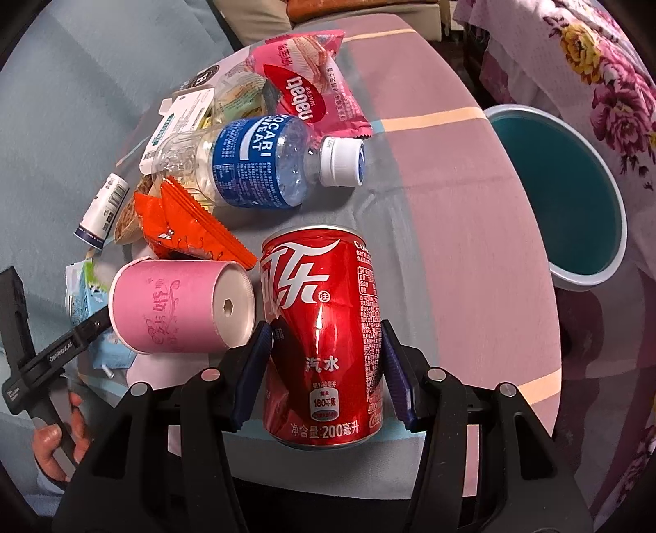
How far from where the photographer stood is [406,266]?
0.466 feet

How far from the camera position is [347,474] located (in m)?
0.114

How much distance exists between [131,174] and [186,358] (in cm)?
33.0

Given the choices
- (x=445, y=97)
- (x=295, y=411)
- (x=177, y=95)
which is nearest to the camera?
(x=295, y=411)

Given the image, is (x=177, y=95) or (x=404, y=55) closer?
(x=404, y=55)

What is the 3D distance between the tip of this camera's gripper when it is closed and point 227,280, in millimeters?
63

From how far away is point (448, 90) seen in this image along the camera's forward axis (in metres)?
0.171

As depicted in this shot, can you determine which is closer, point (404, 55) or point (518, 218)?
point (518, 218)

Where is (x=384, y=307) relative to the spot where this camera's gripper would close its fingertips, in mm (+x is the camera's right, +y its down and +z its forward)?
(33, -12, 11)

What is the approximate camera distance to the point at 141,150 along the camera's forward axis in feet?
1.049

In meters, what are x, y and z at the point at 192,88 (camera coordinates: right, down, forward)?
(-0.165, -0.222, 0.228)

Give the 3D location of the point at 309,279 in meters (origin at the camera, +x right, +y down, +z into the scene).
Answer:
(-0.006, 0.006, 0.100)

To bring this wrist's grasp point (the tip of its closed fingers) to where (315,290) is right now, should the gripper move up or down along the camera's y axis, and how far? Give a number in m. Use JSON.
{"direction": "up", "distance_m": 0.027}

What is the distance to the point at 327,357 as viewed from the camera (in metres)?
0.089

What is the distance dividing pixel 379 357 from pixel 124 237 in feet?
0.790

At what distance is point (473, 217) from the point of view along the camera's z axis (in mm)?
137

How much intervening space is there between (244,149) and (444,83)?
0.198m

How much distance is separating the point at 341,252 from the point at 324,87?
0.134 meters

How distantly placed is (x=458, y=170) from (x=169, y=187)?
186 millimetres

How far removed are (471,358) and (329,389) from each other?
0.086 meters

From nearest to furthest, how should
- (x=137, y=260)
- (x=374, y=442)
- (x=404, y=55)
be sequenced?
(x=374, y=442)
(x=137, y=260)
(x=404, y=55)

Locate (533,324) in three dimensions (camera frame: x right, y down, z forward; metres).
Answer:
(0.125, 0.036, 0.108)

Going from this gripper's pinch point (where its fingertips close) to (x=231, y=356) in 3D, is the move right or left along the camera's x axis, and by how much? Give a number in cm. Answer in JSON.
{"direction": "left", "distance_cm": 3.6}

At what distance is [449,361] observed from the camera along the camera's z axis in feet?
0.393

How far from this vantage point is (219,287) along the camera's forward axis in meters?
0.128

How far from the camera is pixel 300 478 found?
0.395 feet

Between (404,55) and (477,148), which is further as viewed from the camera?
(404,55)
